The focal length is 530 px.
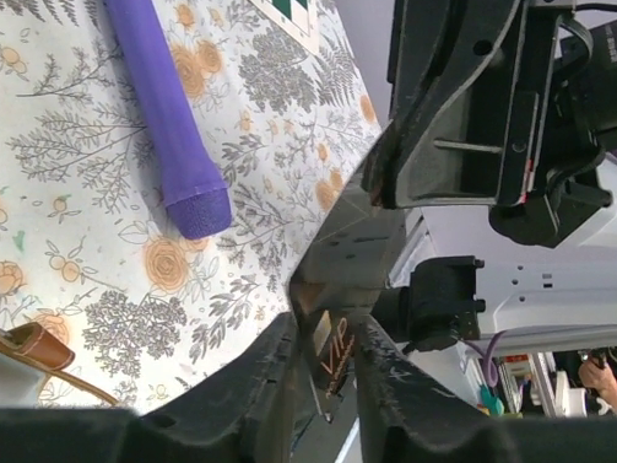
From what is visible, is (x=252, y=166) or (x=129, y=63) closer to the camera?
(x=129, y=63)

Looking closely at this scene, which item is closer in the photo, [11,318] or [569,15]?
[569,15]

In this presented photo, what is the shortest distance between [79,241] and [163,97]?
12.0 centimetres

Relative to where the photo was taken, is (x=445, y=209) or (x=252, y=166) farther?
(x=445, y=209)

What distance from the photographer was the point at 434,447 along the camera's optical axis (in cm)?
4.1

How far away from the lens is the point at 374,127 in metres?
0.783

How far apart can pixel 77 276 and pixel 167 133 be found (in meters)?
0.121

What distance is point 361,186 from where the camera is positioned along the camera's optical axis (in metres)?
0.178

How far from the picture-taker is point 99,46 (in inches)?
15.33

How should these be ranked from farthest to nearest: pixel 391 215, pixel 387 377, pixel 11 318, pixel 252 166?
pixel 252 166, pixel 11 318, pixel 391 215, pixel 387 377

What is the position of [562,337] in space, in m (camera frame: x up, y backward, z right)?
(-0.159, -0.769, 0.384)

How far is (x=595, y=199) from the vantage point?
1.113ft

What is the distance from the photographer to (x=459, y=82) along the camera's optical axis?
0.202m

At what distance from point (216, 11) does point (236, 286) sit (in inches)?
10.47

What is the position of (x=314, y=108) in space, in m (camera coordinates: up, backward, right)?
(0.146, -0.640, 0.008)

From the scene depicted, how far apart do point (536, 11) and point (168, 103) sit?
0.255 metres

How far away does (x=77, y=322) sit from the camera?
32.7cm

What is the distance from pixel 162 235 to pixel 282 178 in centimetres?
18.2

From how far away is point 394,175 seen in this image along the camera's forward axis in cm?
17.8

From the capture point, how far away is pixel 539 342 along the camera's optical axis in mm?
793

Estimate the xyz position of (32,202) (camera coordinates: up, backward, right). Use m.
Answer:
(0.017, -0.321, -0.164)

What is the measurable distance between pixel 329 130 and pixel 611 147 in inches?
15.40

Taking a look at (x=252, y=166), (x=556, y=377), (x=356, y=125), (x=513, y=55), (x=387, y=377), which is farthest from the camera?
(x=556, y=377)
